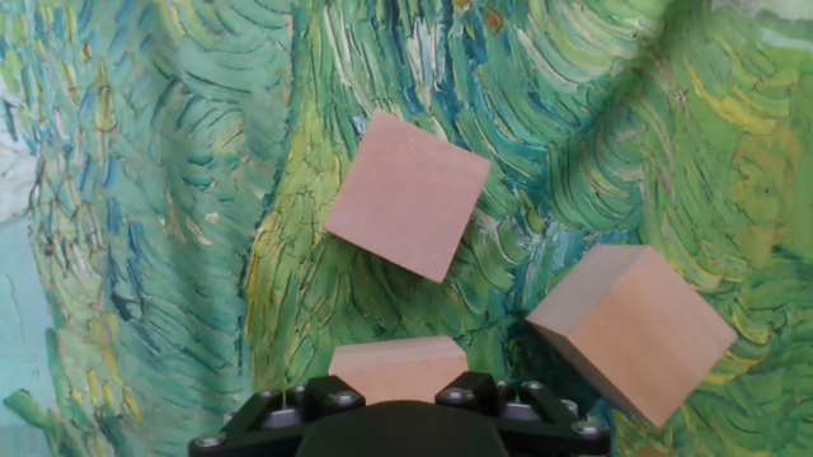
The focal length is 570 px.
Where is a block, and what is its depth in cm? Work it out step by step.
Pixel: (625, 319)
Edge pixels: (573, 269), (696, 387)
Apparent size = √((696 − 573)² + (387 − 269)²) = 170 px
True size ≈ 8.0 cm
Depth = focal length × true size ÷ apparent size = 570 × 8.0 ÷ 170 = 26.8 cm
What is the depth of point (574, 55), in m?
0.32
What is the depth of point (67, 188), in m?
0.29
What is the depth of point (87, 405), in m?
0.28
